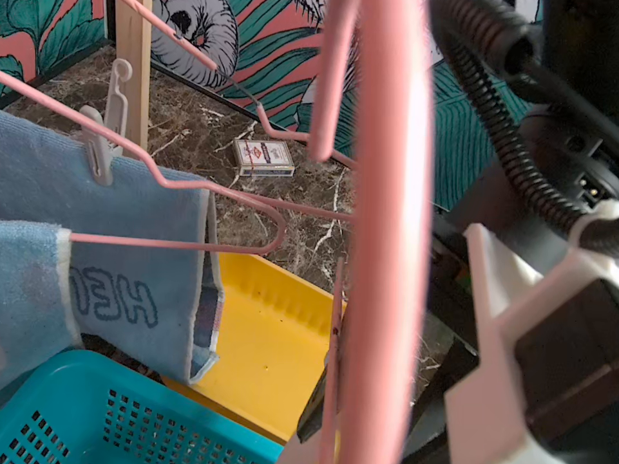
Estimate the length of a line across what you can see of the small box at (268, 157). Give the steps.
Actual size ≈ 8.7 cm
Opposite edges: (236, 157), (291, 157)
Apparent size = 291 - 236 = 55 px
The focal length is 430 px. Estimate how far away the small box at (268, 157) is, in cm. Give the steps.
Depth = focal length × actual size / apparent size = 430 × 8.7 / 55 = 68.0 cm
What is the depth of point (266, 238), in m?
0.60
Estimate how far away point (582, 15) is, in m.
0.10
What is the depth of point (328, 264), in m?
0.61
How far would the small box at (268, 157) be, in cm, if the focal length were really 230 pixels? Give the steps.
Depth = focal length × actual size / apparent size = 230 × 8.7 / 55 = 36.4 cm
